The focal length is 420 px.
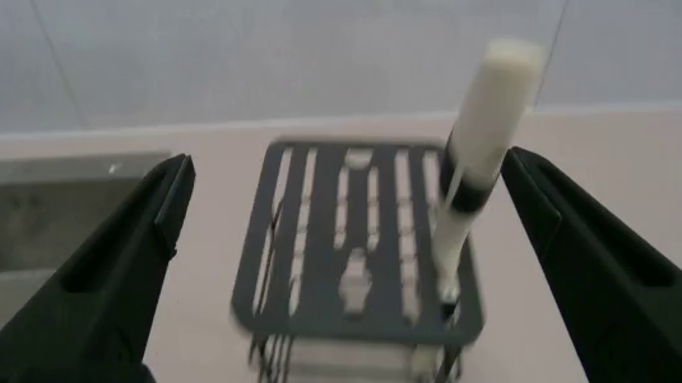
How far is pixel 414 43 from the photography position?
0.630 metres

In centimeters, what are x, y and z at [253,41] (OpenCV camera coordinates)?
(-13.0, -21.8, 60.0)

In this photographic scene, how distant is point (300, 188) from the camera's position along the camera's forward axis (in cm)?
23.3

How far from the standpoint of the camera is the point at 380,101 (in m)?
0.680

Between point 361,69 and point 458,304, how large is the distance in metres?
0.515

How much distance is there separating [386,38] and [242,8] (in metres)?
0.211

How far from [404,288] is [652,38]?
0.706 m

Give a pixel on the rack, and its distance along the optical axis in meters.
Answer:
(334, 323), 0.179 meters

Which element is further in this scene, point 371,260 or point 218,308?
point 218,308

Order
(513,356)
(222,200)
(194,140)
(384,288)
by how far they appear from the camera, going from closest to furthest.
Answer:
(384,288), (513,356), (222,200), (194,140)

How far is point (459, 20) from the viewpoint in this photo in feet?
2.021

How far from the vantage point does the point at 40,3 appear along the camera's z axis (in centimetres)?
54.4

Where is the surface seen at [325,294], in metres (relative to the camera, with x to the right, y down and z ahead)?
(-0.008, 0.047, 0.188)

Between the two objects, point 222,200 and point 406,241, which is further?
point 222,200

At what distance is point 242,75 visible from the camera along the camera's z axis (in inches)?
24.74

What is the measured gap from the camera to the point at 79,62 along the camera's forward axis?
0.595 meters

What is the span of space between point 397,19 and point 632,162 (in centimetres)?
39.1

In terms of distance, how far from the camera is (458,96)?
0.687 meters
